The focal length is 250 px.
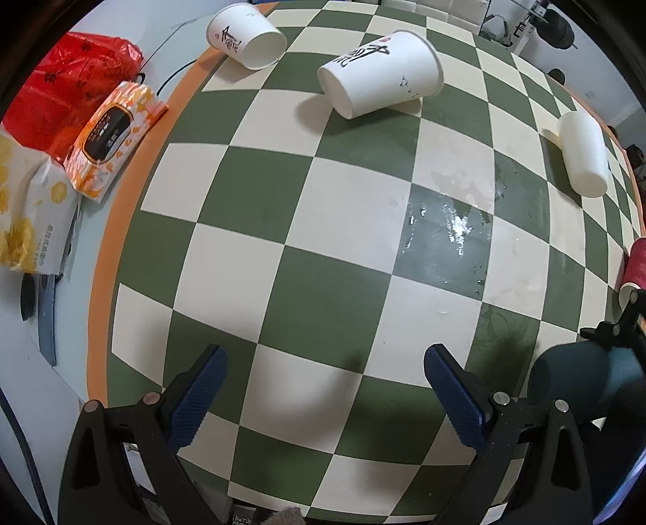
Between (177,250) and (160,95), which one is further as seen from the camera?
(160,95)

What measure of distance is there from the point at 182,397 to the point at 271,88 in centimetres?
25.9

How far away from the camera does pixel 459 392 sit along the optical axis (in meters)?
0.074

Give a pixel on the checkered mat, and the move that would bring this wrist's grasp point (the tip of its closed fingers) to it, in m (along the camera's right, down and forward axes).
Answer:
(323, 250), offset (-0.001, -0.051, 0.044)

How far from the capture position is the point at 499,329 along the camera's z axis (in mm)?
163

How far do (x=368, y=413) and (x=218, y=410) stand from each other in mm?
119

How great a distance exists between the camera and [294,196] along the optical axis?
179mm

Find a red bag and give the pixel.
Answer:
(76, 76)

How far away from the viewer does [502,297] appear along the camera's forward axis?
0.165 m

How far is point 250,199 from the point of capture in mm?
181

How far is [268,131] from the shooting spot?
7.34 inches

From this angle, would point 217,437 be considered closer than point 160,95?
Yes

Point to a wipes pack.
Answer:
[110, 137]

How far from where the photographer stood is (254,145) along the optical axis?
185 millimetres

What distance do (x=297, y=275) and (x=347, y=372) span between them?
0.255 feet

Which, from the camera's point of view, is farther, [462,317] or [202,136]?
[202,136]

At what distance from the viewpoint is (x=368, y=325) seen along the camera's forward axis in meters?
0.169

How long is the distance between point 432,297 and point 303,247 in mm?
101

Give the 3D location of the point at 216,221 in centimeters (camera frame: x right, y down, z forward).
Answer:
(-8.6, -4.2, 18.1)

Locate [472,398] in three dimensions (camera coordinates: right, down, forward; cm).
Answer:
(5.1, 4.3, 6.6)
